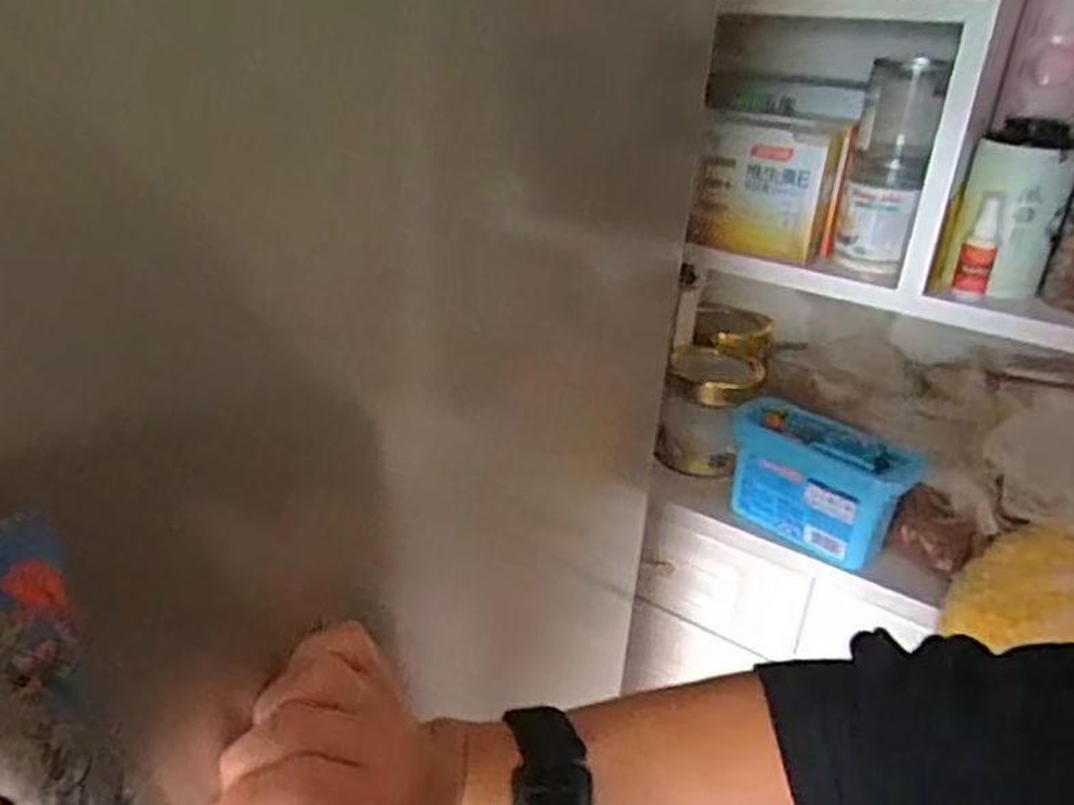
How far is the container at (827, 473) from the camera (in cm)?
87.6
